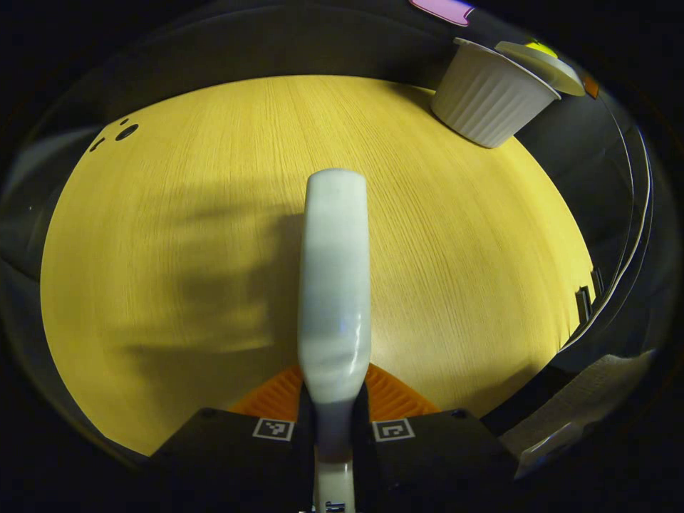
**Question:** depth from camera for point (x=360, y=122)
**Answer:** approx. 26.4 centimetres

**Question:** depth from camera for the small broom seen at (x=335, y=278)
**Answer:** approx. 10.6 centimetres

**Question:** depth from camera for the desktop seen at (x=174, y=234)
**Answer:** approx. 16.6 centimetres

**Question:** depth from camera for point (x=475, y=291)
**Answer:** approx. 20.0 centimetres

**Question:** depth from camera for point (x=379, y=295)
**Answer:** approx. 18.1 centimetres

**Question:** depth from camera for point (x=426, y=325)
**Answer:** approx. 17.9 centimetres

